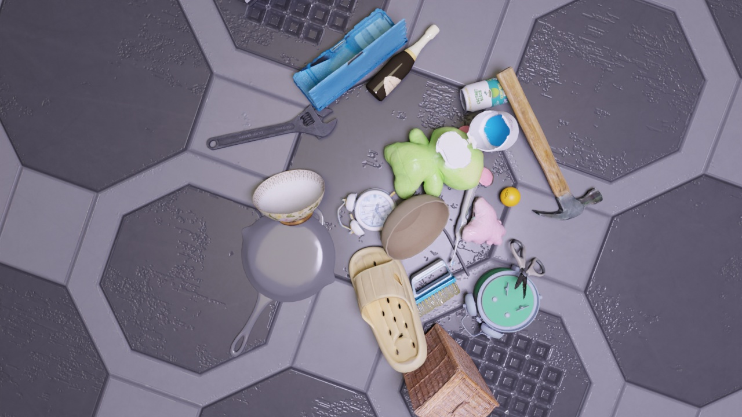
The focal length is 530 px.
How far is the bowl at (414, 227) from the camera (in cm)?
104.3
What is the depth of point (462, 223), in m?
1.073
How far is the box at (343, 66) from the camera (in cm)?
103.0
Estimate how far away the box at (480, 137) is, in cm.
98.6
